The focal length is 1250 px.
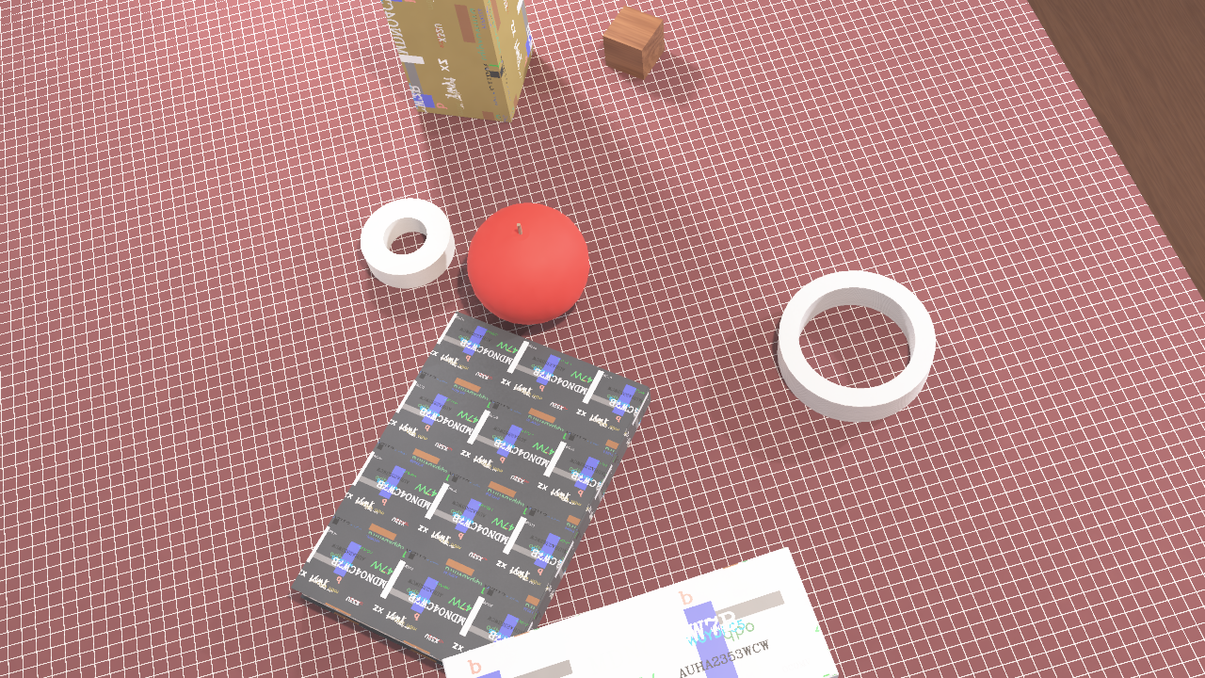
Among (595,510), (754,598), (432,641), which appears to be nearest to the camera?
(754,598)

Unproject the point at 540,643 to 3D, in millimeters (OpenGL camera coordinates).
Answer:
(-27, -135, -555)

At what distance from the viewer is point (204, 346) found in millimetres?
889

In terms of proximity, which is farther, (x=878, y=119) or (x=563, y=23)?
(x=563, y=23)

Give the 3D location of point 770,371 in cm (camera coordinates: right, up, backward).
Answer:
(11.3, -2.2, -84.4)

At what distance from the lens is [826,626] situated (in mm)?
759

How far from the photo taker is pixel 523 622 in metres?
0.754

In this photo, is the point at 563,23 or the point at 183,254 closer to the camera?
the point at 183,254

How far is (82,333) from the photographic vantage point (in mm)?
903

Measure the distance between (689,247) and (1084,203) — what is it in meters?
0.281

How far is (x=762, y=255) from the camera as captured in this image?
34.95 inches

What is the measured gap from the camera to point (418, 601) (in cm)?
76.5

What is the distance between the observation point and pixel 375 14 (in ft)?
3.372

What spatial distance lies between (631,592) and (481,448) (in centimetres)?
13.4

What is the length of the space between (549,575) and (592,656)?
0.217 m

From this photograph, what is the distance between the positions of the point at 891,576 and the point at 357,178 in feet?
1.595

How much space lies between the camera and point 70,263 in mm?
933
